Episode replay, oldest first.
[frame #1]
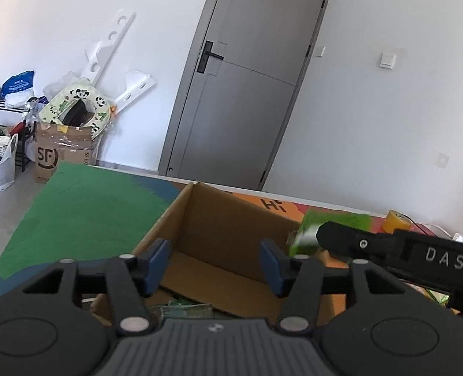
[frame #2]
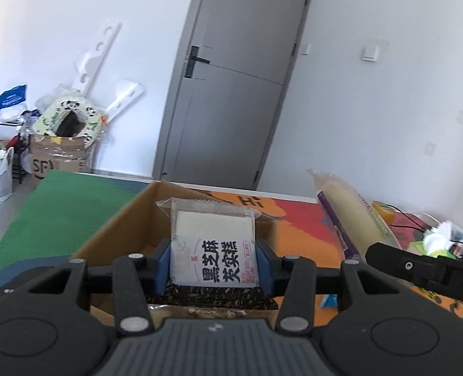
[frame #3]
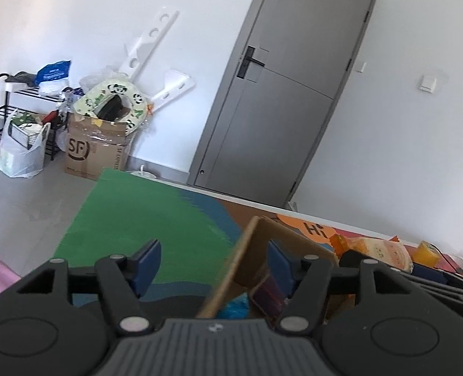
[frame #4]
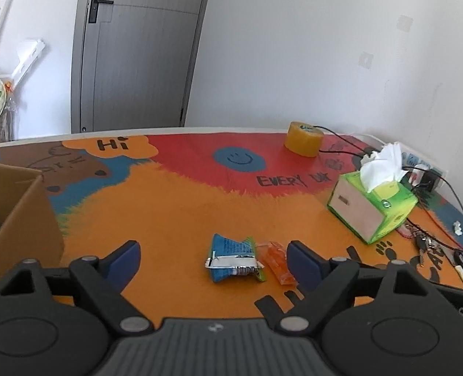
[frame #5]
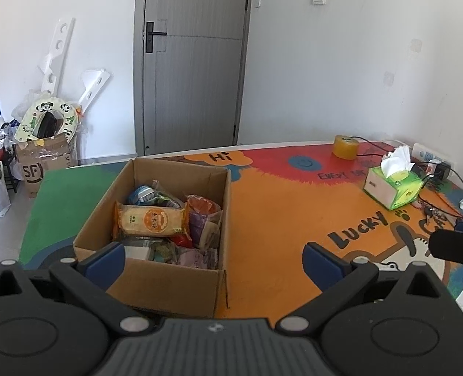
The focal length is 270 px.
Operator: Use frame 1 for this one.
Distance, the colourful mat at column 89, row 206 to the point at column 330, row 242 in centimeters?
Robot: ~33.6 cm
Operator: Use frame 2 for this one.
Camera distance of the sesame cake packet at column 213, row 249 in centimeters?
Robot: ~13.0 cm
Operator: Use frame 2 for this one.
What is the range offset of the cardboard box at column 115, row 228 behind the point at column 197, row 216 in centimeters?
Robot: ~9.3 cm
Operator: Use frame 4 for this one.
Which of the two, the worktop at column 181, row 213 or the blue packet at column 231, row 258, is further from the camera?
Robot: The worktop
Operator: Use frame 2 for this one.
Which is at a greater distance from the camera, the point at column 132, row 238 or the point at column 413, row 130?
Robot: The point at column 413, row 130
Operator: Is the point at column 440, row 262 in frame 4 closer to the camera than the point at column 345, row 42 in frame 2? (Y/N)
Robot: Y
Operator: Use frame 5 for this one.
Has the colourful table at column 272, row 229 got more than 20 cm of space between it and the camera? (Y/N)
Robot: Y
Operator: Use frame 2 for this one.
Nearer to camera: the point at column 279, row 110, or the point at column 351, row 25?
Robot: The point at column 351, row 25
